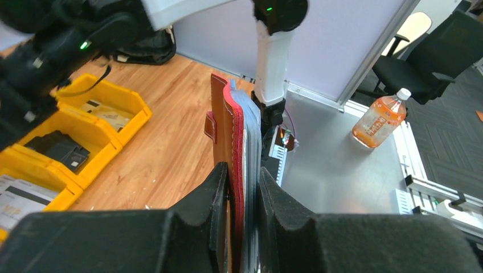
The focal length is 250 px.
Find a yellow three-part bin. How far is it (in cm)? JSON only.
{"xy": [25, 165], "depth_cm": 43.0}
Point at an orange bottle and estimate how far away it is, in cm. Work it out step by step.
Position in the image: (384, 116)
Edge pixels: (360, 142), (407, 90)
Span in the image = sqrt((407 - 360)^2 + (142 - 90)^2) = 70 px
True span ≈ 19.9 cm
Distance from the camera = focal length * true span / span in the image = 250 * 19.9 / 70 = 71.1 cm
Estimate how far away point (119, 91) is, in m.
0.587
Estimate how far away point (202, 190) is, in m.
0.102
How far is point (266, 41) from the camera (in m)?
0.438
